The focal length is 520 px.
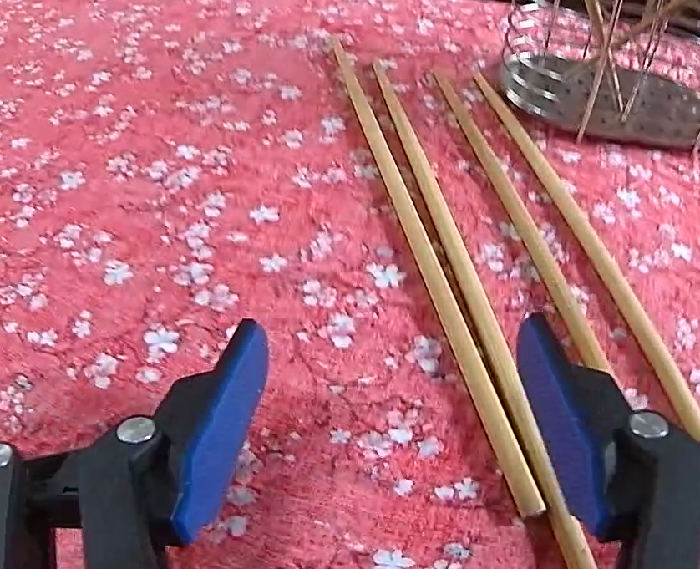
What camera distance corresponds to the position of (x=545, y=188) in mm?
203

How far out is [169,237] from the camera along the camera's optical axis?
181 millimetres

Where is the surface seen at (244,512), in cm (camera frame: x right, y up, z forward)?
(-2.9, -6.1, 12.6)

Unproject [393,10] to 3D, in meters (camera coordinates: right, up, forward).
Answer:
(0.027, 0.180, 0.307)

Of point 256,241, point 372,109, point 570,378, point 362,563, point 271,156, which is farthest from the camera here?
point 372,109

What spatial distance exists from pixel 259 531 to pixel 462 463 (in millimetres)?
58

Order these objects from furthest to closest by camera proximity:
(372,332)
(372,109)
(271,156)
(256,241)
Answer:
(372,109)
(271,156)
(256,241)
(372,332)

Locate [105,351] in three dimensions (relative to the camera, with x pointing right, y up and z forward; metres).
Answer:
(-0.078, -0.024, 0.152)

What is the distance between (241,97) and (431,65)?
106 millimetres

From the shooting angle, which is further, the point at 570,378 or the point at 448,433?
the point at 448,433

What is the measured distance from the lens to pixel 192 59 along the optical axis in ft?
0.85

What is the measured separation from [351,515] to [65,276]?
12.6 centimetres

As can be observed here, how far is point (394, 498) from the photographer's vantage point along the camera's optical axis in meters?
0.13

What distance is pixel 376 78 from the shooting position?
0.820ft

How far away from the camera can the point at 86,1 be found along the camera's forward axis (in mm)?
312

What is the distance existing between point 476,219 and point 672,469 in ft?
0.46

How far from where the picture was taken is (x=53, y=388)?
0.14 m

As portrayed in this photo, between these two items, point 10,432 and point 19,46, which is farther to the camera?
point 19,46

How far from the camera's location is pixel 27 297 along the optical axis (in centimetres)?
16.1

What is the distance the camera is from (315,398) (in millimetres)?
148

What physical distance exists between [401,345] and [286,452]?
0.05m

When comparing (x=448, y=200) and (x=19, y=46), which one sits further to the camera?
(x=19, y=46)

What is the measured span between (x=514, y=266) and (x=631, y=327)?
4.9 centimetres
